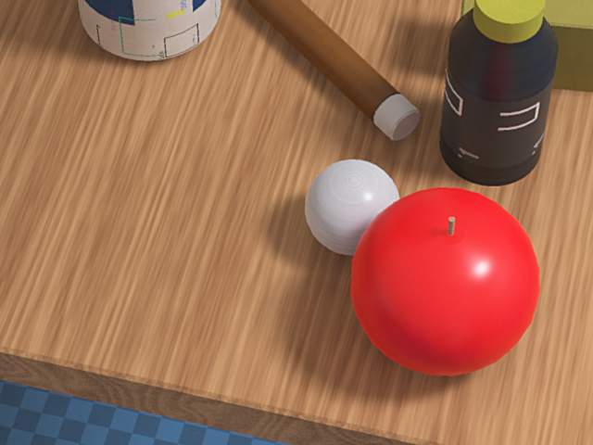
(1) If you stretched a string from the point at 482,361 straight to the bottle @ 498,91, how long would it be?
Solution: ~12.0 cm
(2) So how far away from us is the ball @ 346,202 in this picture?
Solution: Depth: 88.4 cm.
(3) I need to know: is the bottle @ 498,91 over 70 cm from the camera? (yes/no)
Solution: Yes.
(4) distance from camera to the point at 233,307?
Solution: Close to 90.1 cm.
